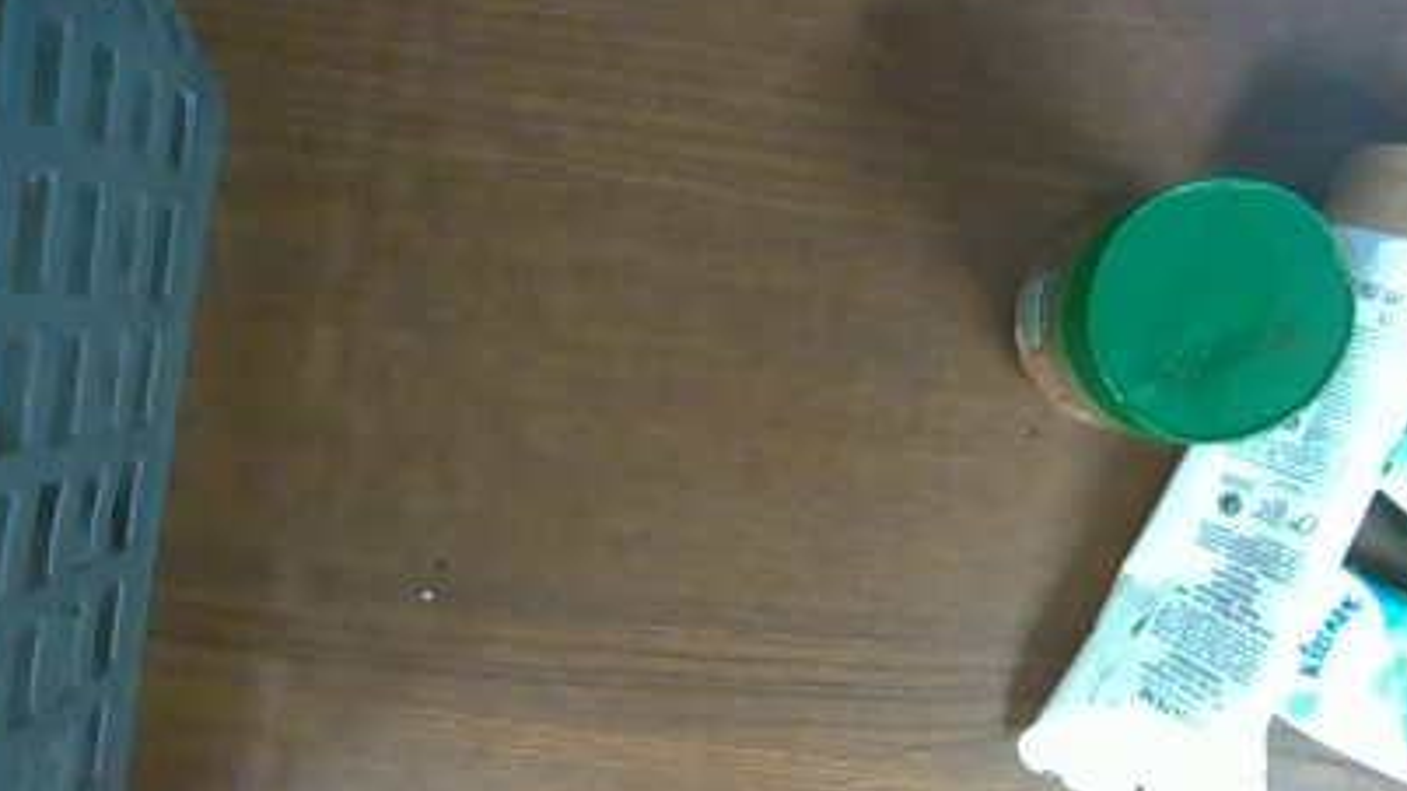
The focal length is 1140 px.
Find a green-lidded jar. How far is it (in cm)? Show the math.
Position in the image: (1181, 330)
Edges: (1128, 218), (1258, 429)
Apparent size = √((1258 − 1128)² + (429 − 218)²) = 248 px
Real size ≈ 6.1 cm
Depth = focal length × real size / apparent size = 1140 × 6.1 / 248 = 28.0 cm
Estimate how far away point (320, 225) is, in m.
0.362
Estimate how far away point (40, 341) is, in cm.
26.2
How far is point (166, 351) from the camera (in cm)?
34.6
